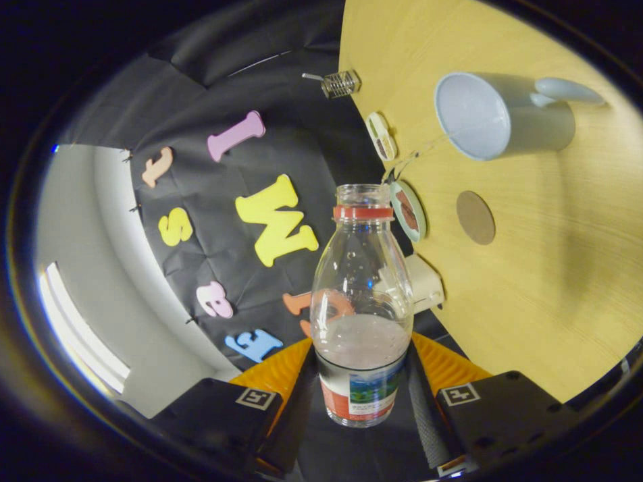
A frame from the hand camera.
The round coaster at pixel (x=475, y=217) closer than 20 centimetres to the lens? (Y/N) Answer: N
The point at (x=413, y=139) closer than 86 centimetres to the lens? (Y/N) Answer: Y
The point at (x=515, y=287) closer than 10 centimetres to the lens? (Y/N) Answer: N
